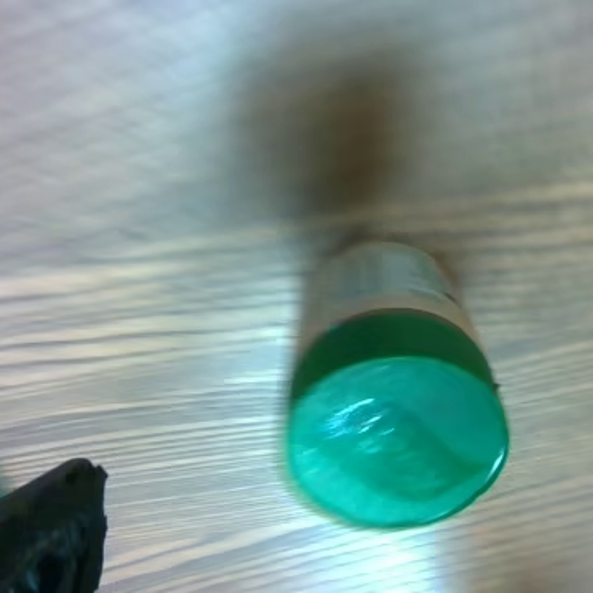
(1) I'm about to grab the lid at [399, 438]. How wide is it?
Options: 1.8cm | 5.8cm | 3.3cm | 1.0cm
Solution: 5.8cm
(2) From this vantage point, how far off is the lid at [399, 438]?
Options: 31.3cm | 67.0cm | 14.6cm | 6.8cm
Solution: 14.6cm
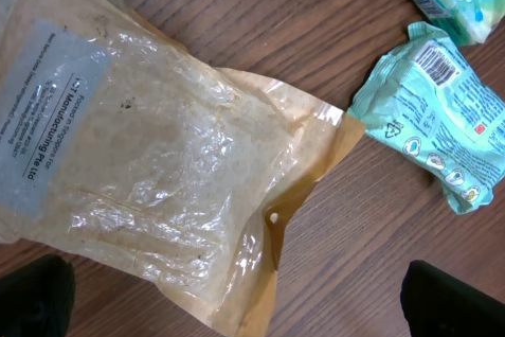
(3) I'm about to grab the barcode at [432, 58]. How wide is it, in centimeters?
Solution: 1.5cm.
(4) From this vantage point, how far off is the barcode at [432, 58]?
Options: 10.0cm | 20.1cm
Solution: 20.1cm
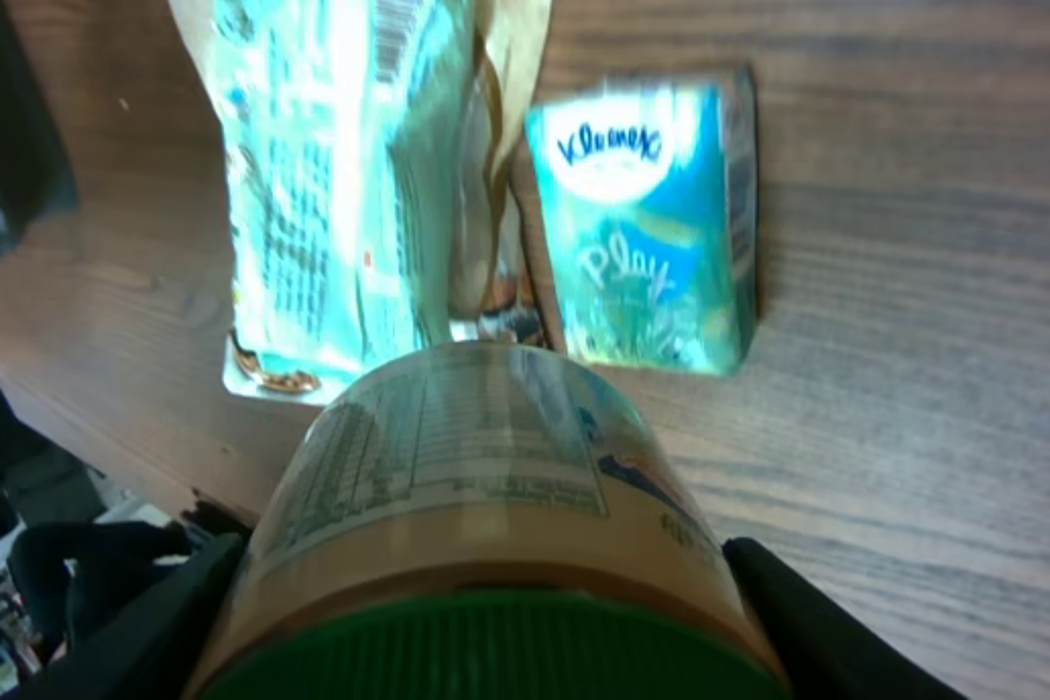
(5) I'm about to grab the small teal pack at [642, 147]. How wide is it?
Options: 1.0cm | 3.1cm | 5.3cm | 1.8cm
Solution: 5.3cm
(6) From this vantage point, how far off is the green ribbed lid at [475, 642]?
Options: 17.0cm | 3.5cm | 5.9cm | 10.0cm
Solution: 5.9cm
